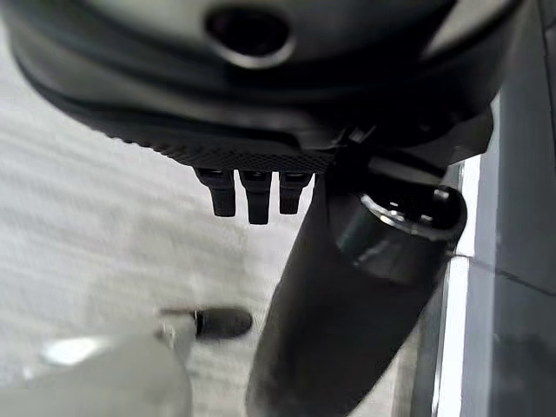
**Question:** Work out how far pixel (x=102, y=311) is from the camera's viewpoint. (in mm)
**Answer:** 490 millimetres

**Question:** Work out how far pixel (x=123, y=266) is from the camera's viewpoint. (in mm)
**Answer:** 514 millimetres

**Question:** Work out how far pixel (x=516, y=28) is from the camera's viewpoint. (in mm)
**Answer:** 45 millimetres

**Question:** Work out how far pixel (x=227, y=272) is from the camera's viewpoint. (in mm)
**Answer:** 566 millimetres

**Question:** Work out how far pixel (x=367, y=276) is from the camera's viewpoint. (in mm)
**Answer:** 61 millimetres

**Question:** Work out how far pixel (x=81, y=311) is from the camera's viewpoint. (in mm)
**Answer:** 481 millimetres

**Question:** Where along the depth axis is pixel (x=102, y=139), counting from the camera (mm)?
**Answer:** 548 millimetres

